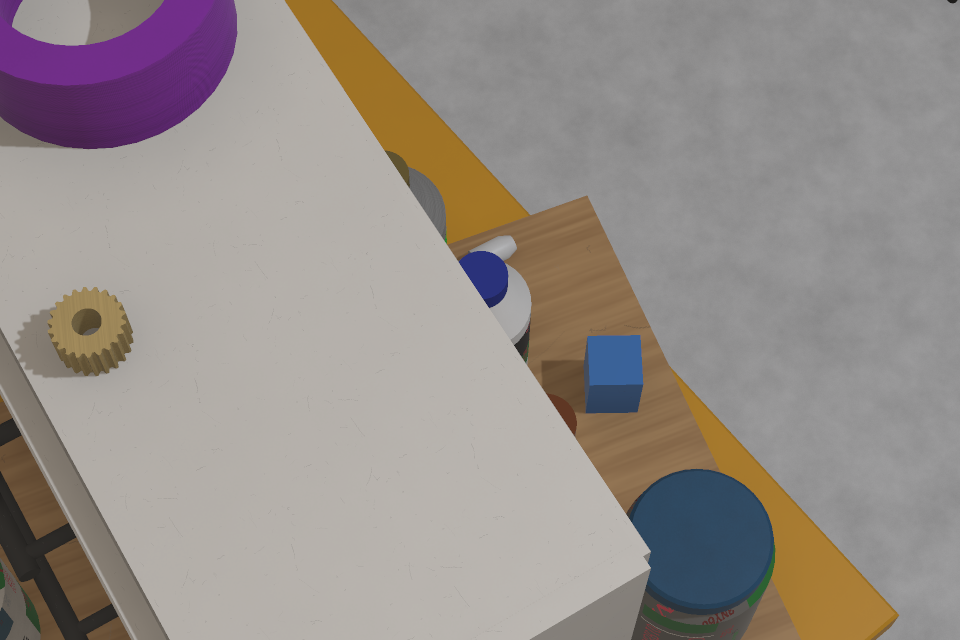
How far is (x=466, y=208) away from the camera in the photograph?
1.211 m

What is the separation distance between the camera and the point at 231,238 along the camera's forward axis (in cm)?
74.8

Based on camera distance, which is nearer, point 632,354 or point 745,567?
point 745,567

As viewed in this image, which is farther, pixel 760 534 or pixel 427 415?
pixel 760 534

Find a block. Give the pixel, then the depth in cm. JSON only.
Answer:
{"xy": [613, 374], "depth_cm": 111.4}

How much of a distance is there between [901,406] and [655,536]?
1.161 metres

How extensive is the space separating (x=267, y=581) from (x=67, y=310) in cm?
12.8

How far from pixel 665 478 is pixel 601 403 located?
129mm

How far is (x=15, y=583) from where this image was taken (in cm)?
104.0

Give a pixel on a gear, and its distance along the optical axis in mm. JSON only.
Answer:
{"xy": [83, 319], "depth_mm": 723}

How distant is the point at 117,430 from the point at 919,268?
1595mm

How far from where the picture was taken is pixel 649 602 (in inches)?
39.59

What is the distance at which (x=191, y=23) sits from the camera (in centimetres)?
73.4

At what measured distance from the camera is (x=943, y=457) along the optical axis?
2.076 meters

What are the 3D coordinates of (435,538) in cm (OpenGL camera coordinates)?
(-1.6, -8.0, -69.7)

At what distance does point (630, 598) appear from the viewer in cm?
71.5

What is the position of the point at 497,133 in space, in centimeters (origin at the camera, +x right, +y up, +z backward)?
(2.1, 22.0, -224.6)

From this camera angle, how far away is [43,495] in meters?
1.127

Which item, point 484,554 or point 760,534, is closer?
point 484,554
